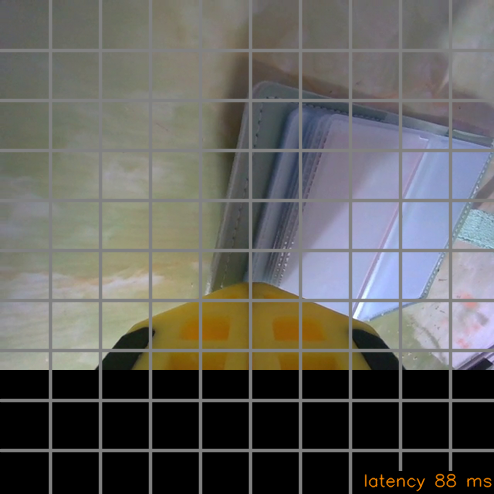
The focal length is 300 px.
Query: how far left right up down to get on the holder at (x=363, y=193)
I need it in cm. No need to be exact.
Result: Right by 4 cm; up by 2 cm
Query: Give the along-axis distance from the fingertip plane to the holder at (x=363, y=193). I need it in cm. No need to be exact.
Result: 2 cm
